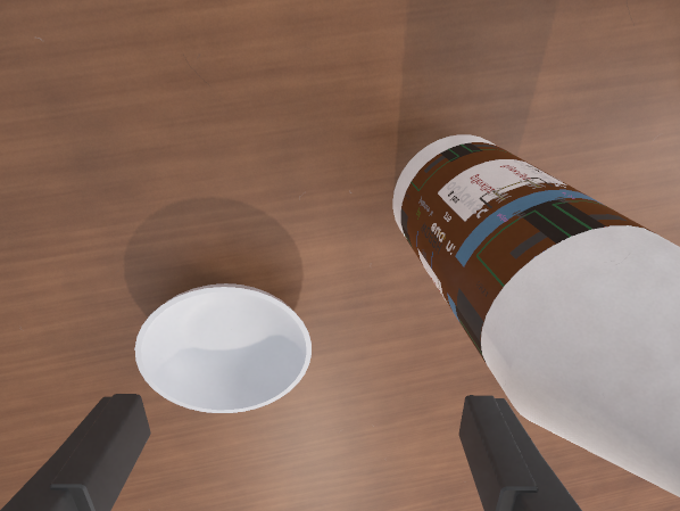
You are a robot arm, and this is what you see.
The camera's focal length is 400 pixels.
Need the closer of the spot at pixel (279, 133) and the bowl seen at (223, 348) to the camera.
the spot at pixel (279, 133)
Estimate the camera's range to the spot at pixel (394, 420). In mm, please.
approximately 316 mm
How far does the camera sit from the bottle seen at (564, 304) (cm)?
approximately 10.3 cm
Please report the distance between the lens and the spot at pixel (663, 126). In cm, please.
approximately 22.1 cm
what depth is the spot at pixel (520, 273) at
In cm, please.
approximately 11.8 cm
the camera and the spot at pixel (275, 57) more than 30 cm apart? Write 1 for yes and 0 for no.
0
